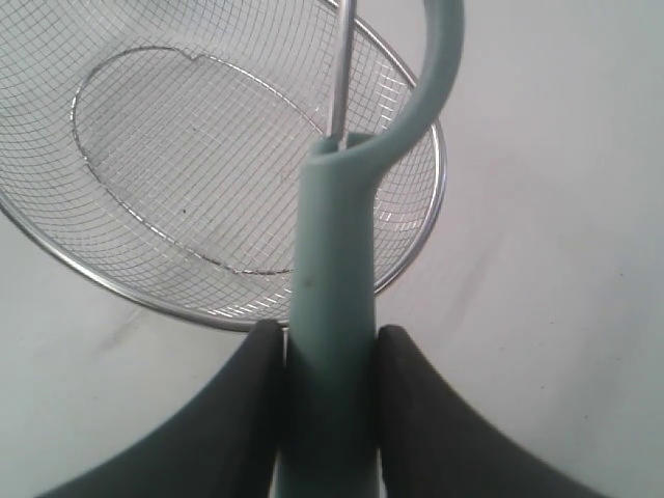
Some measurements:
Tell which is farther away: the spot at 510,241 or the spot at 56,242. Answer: the spot at 510,241
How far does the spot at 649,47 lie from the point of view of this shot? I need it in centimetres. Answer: 37.5 cm
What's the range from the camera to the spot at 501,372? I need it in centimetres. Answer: 29.1 cm
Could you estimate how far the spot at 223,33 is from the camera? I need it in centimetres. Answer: 36.8 cm
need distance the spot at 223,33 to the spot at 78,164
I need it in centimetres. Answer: 13.5 cm
